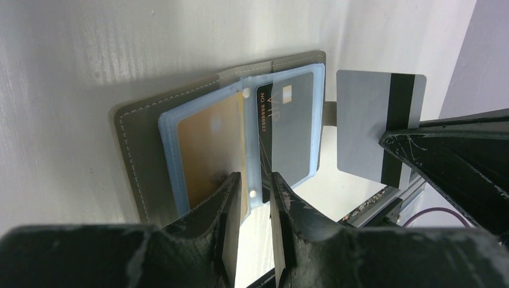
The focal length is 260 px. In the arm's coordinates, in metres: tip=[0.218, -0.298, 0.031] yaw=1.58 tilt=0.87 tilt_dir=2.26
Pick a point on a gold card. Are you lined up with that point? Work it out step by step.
Gold card: at (210, 130)
Spot straight below the gripper: (229, 163)
Offset right in the image ≈ -0.026 m
Offset up in the image ≈ 0.034 m
Image right, in the arm's axes = (cos(yaw), sin(yaw)) = (cos(1.58), sin(1.58)) = (-0.009, 1.000)
Image up, in the arm's axes = (-sin(yaw), cos(yaw)) = (-1.000, -0.009)
Move = offset right × image right + offset up × image up = -0.026 × (-0.009, 1.000) + 0.034 × (-1.000, -0.009) = (-0.034, -0.026) m
New position = tip + move = (0.218, -0.298) + (-0.034, -0.026) = (0.184, -0.324) m
Distance to move = √((-0.034)² + (-0.026)²) = 0.043 m
Lined up (within 0.02 m)? 0.043 ≥ 0.02, so no
